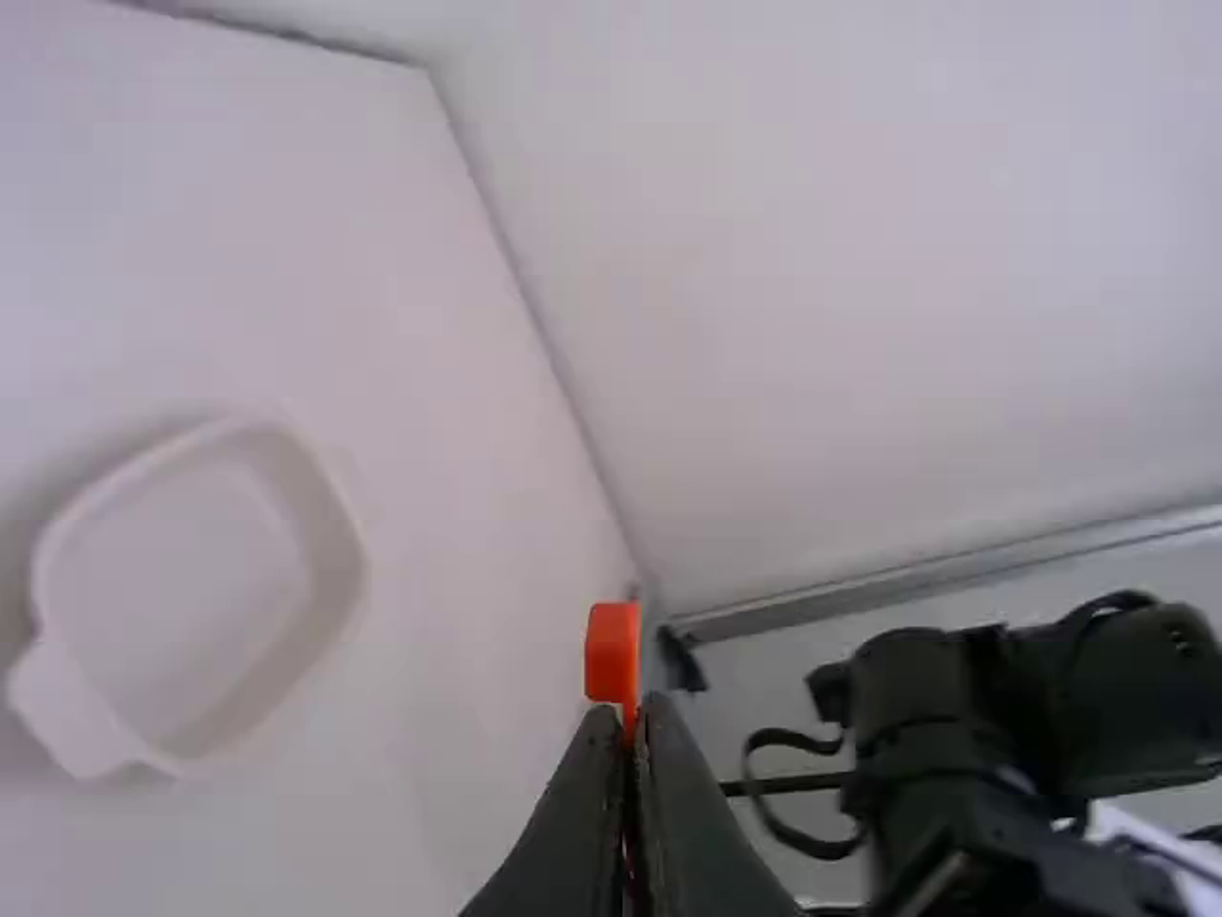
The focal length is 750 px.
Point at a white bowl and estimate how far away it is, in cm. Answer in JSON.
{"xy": [201, 574], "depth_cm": 40.2}
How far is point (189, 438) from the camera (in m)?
0.379
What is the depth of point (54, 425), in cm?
35.2
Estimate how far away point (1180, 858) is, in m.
0.388
